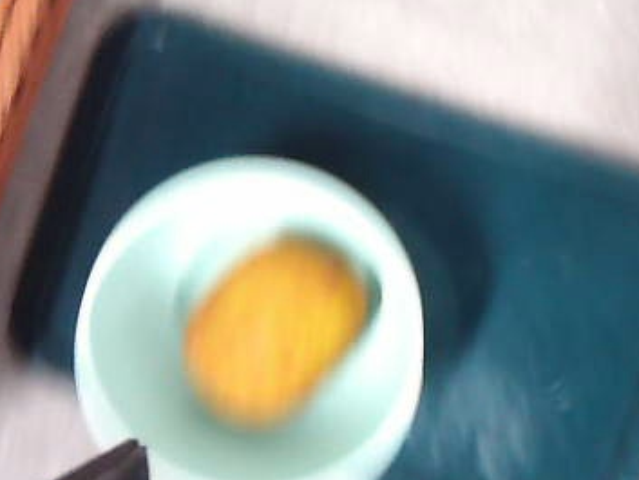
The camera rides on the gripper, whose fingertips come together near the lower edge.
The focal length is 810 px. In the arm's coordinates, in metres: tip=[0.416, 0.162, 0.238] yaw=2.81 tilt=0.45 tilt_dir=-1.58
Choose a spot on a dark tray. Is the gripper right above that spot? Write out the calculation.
Dark tray: at (571, 268)
Where the gripper would land: (509, 372)
Offset right in the picture ≈ 0.024 m
Offset up in the picture ≈ 0.041 m
Picture right, in the arm's axes = (cos(yaw), sin(yaw)) = (cos(2.81), sin(2.81)) = (-0.946, 0.326)
Picture up, in the arm's axes = (-sin(yaw), cos(yaw)) = (-0.326, -0.946)
Move = offset right × picture right + offset up × picture up = 0.024 × (-0.946, 0.326) + 0.041 × (-0.326, -0.946) = (-0.036, -0.031) m
Target = tip + move = (0.416, 0.162) + (-0.036, -0.031) = (0.380, 0.131) m
Distance to move = √((-0.036)² + (-0.031)²) = 0.048 m
Lined up (within 0.02 m)? 0.048 ≥ 0.02, so no
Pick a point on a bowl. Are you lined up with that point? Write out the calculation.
Bowl: at (225, 479)
Where the gripper would land: (509, 372)
Offset right in the picture ≈ -0.096 m
Offset up in the picture ≈ -0.036 m
Picture right, in the arm's axes = (cos(yaw), sin(yaw)) = (cos(2.81), sin(2.81)) = (-0.946, 0.326)
Picture up, in the arm's axes = (-sin(yaw), cos(yaw)) = (-0.326, -0.946)
Move = offset right × picture right + offset up × picture up = -0.096 × (-0.946, 0.326) + (-0.036) × (-0.326, -0.946) = (0.103, 0.003) m
Target = tip + move = (0.416, 0.162) + (0.103, 0.003) = (0.519, 0.165) m
Distance to move = √(0.103² + 0.003²) = 0.103 m
Lined up (within 0.02 m)? 0.103 ≥ 0.02, so no
